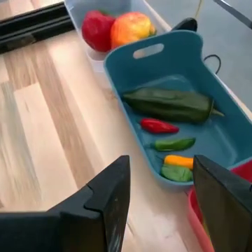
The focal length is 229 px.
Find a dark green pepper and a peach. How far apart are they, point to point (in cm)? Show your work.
Dark green pepper: pixel (168, 104), depth: about 31.5 cm
Peach: pixel (131, 29), depth: about 33.2 cm
Offset across the image: about 12.4 cm
Depth offset = 33.2 - 31.5 = 1.7 cm
Total distance = sqrt(offset across the image^2 + depth offset^2) = sqrt(12.4^2 + 1.7^2) = 12.5 cm
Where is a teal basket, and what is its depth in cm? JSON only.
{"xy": [193, 133], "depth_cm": 32.3}
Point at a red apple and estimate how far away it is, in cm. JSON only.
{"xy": [96, 30], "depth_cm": 36.3}
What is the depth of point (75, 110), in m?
0.353
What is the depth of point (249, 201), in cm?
6.4
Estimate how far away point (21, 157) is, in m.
0.313
